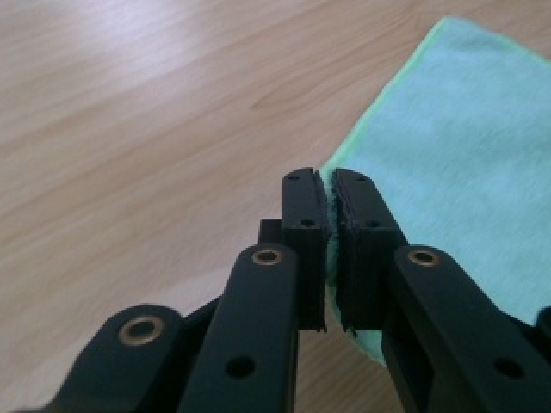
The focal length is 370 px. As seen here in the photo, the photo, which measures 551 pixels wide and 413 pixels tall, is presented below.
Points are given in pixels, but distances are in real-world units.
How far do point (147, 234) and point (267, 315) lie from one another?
0.108 meters

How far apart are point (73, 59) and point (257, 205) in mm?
133

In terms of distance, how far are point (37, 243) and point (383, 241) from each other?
139 millimetres

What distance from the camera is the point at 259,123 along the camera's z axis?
0.187 m

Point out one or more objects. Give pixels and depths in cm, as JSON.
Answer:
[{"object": "green cloth", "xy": [520, 162], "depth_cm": 17.8}]

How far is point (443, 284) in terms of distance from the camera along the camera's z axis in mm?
68

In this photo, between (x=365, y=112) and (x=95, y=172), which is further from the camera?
(x=365, y=112)

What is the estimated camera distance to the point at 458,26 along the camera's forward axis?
0.748 ft

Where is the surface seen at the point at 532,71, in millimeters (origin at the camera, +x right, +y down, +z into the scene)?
(155, -81, 213)

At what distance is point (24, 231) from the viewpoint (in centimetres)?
15.6

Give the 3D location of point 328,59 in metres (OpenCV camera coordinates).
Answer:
(0.031, -0.085, 0.212)

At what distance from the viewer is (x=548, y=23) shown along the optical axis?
9.42 inches

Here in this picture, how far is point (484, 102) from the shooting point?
0.196m

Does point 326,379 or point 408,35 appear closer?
point 326,379

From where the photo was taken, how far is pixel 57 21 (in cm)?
21.9

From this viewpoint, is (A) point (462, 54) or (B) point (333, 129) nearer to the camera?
(B) point (333, 129)

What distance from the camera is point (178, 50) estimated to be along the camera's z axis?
0.211 metres

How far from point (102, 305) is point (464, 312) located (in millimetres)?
128
